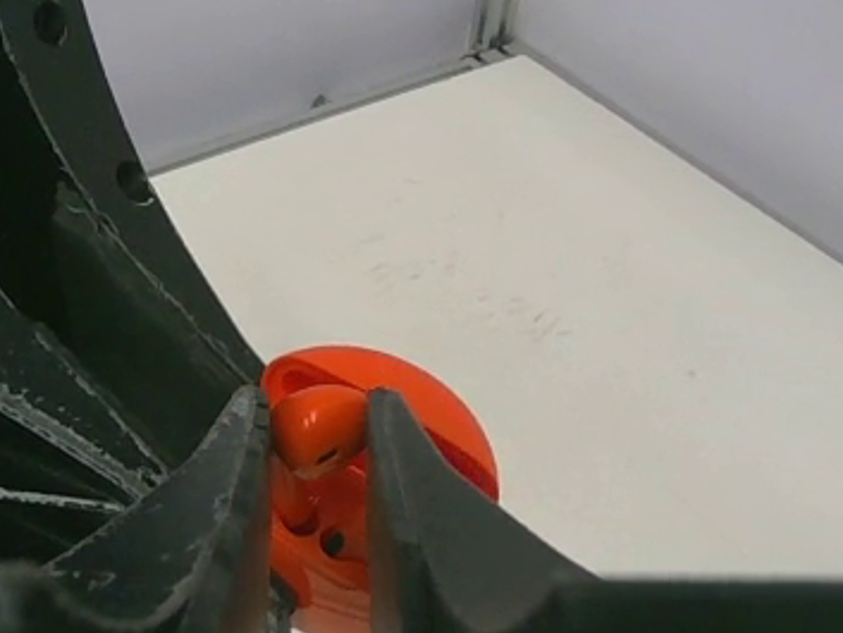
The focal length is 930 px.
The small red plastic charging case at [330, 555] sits 1.1 in from the gripper's fingertips.
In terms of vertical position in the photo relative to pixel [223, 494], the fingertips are further up.
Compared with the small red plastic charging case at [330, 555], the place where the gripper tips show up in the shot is higher.
